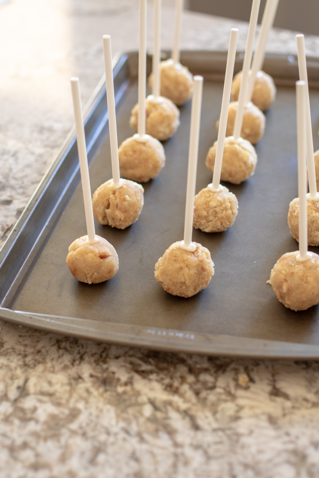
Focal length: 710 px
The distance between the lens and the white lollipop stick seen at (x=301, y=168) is 42.9 centimeters.
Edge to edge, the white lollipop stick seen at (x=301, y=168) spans 0.4 centimeters.
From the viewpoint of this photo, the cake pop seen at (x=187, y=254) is 46.9 centimeters away.
